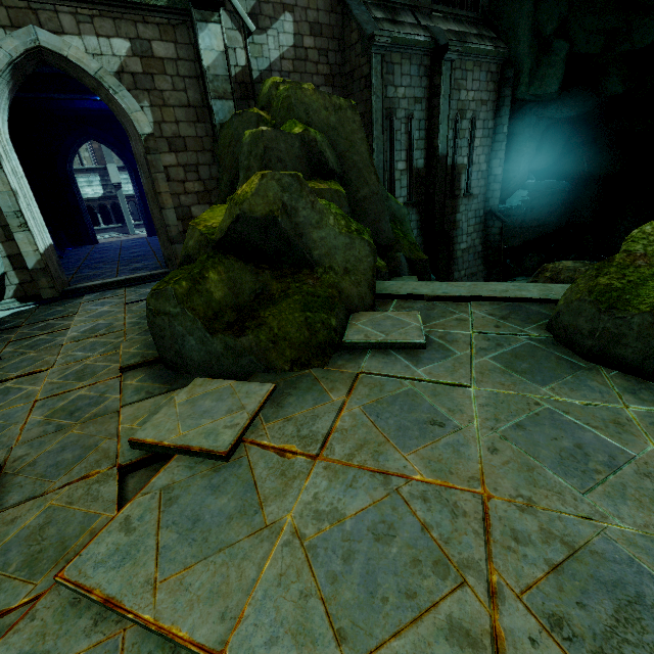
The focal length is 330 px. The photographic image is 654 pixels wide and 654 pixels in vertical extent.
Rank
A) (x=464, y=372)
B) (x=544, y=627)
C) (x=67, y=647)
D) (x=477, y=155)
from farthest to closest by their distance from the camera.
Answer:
(x=477, y=155)
(x=464, y=372)
(x=67, y=647)
(x=544, y=627)

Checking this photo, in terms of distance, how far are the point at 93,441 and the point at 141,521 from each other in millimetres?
1375

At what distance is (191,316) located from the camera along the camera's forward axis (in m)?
3.99

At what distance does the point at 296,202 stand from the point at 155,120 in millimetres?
5985

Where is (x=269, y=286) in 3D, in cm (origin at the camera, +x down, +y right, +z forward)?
(-58, -83, 473)

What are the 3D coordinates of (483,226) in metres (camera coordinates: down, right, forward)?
(-4.90, 7.64, 15.92)

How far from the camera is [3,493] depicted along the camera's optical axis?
8.87 ft

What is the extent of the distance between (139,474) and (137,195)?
18.9m

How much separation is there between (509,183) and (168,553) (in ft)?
63.0

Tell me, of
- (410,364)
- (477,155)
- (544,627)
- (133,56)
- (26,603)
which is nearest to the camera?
(544,627)

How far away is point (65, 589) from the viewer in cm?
196

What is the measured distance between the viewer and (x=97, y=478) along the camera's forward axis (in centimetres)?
278

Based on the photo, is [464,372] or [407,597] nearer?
[407,597]

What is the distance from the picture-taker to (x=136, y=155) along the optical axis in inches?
327

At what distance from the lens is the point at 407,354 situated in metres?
4.03

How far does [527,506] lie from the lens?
6.98 ft

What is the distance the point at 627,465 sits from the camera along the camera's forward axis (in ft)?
7.73

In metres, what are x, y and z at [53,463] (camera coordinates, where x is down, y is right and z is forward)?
(1.24, -2.48, 2.97)

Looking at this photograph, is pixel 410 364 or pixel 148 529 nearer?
pixel 148 529

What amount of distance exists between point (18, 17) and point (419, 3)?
38.9 feet

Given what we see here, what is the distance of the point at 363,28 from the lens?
9.99 m

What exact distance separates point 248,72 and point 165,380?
9.58m

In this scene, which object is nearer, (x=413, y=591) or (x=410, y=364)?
(x=413, y=591)
